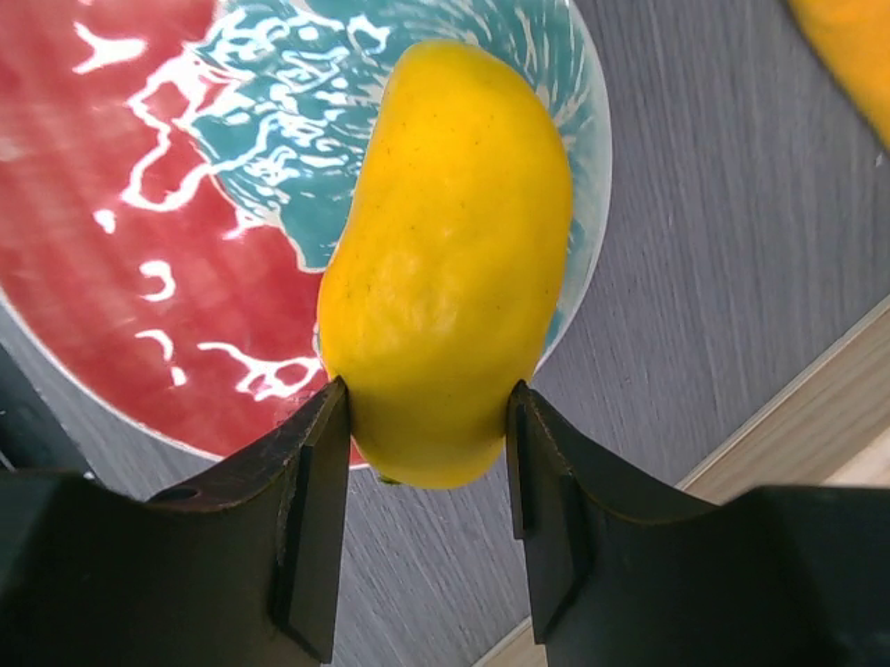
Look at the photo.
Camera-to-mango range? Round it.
5 inches
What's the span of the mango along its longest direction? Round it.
4 inches
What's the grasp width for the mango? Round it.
2 inches
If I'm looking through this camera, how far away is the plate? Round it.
7 inches
